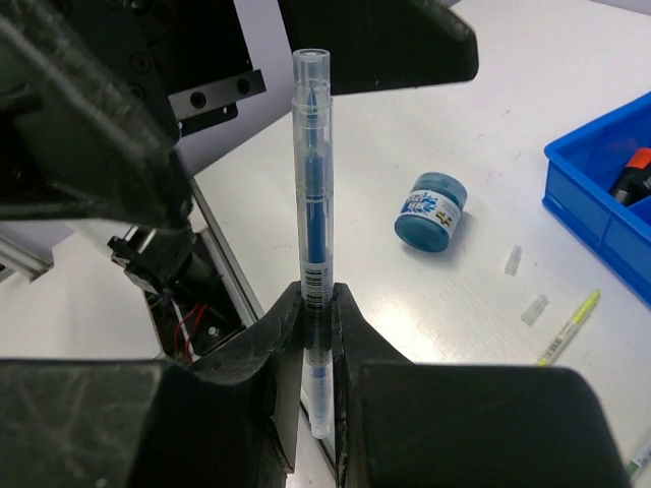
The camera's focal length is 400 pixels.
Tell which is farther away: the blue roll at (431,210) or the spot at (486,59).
the spot at (486,59)

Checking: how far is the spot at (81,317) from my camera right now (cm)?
59.8 cm

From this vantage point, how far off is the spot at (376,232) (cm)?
51.4 cm

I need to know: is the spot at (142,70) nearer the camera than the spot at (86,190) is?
no

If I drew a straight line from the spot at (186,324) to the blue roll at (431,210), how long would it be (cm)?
34.0 cm

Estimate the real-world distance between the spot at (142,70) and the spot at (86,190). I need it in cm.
6.5 cm

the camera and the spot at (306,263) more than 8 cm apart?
yes

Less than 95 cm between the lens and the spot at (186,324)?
yes

